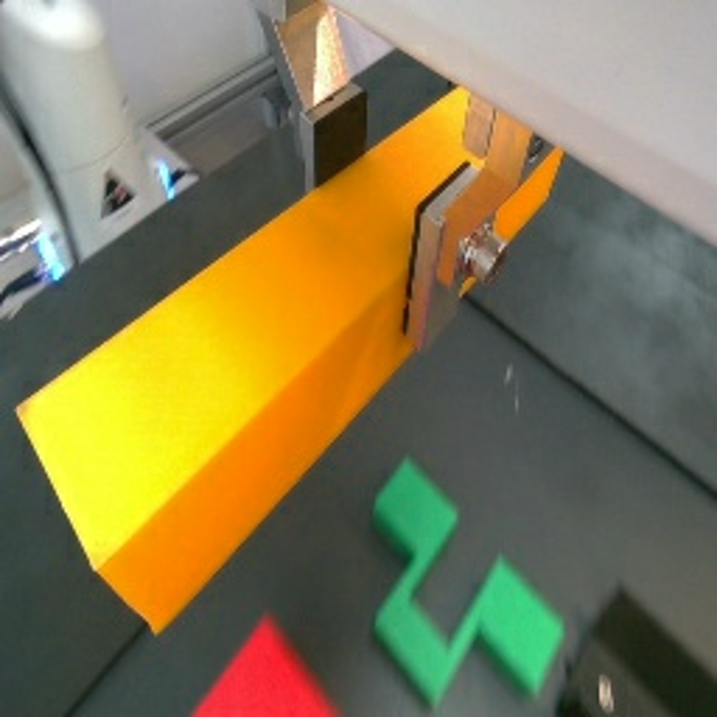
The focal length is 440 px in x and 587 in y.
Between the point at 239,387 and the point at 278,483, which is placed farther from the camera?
the point at 278,483

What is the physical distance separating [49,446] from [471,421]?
1.350ft

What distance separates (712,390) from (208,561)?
491mm

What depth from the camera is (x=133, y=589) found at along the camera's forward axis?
0.099m

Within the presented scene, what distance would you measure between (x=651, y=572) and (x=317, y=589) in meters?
0.297

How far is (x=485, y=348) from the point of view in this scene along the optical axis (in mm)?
507

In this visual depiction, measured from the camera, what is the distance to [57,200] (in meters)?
0.404

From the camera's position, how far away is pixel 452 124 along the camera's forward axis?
6.81 inches

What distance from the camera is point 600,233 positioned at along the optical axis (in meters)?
0.466

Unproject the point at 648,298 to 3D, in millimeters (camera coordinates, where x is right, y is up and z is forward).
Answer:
(306, 49, 445)

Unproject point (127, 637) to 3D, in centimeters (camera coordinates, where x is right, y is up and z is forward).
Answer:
(-18.1, -16.8, 35.2)

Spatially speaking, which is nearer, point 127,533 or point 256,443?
point 127,533

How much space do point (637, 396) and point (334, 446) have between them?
0.315m

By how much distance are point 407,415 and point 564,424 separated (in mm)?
165

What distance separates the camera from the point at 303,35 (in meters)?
0.133

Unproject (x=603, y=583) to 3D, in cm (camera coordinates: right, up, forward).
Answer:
(22.3, -14.7, 38.3)

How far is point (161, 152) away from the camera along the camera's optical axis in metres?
0.668

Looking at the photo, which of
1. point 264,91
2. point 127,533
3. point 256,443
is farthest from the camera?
point 264,91

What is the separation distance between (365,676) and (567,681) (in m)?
0.159

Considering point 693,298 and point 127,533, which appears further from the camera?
point 693,298

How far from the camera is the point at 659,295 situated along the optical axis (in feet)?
1.444

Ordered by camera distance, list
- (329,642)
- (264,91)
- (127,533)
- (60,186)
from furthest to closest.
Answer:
1. (264,91)
2. (60,186)
3. (329,642)
4. (127,533)

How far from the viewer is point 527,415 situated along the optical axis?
46.3 centimetres
